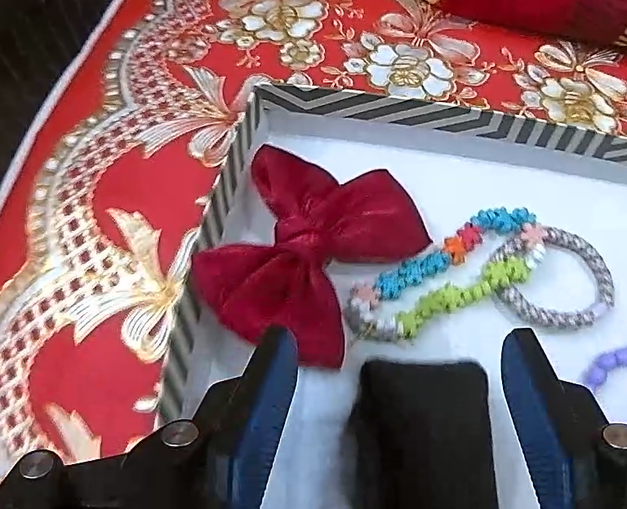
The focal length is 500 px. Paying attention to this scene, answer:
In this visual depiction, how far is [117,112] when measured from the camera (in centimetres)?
27.4

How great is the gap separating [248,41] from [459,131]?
5.79 inches

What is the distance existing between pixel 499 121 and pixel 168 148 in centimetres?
17.2

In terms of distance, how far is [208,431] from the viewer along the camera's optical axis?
0.280 feet

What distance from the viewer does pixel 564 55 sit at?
28.4cm

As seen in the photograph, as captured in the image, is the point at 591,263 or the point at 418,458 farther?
the point at 591,263

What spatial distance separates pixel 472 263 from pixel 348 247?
0.061 meters

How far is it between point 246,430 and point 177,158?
199mm

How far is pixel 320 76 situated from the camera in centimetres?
27.9

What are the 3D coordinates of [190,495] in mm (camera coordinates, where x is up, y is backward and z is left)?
(-39, -74, 21)

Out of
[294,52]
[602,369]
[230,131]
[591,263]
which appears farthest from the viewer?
[294,52]

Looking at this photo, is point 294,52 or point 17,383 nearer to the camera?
point 17,383

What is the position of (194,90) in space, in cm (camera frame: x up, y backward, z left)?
(9.3, -27.8, 7.2)

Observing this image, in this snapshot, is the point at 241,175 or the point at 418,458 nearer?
the point at 418,458

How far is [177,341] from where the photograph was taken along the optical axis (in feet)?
0.600

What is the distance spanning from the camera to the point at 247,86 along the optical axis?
27.7 centimetres

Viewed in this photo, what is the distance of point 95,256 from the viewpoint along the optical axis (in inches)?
9.33

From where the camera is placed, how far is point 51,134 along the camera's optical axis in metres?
0.271

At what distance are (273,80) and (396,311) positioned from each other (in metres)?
0.152

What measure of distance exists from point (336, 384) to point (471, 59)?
21.6cm

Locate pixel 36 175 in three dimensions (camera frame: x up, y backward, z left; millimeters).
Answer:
(42, -260, 163)

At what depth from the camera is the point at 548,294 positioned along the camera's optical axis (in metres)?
0.216

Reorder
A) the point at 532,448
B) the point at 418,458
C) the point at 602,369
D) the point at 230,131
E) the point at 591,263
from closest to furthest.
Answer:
the point at 532,448 < the point at 418,458 < the point at 602,369 < the point at 591,263 < the point at 230,131
